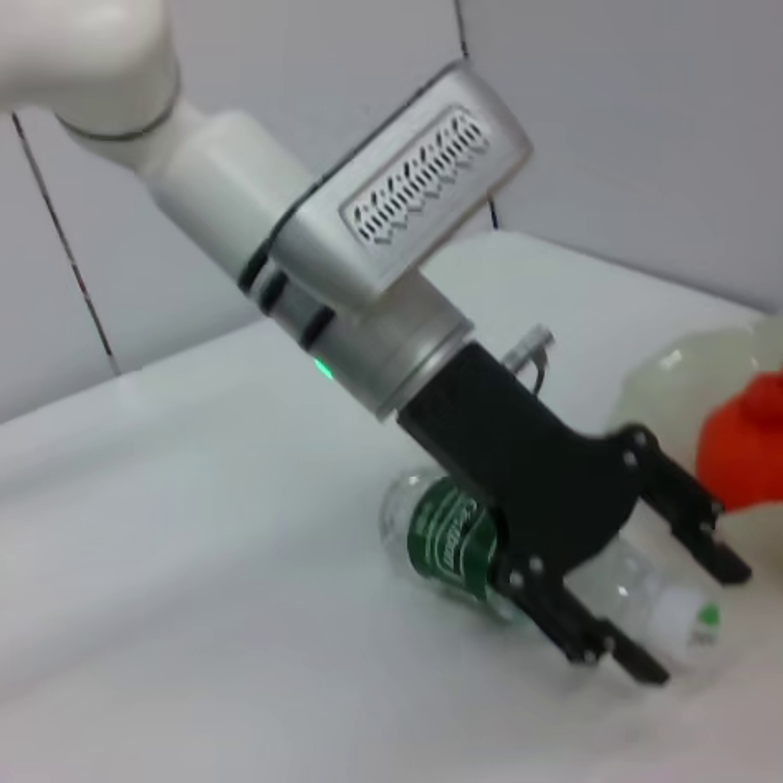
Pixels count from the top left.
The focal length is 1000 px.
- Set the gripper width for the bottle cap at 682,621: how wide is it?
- I'd estimate 0.029 meters.
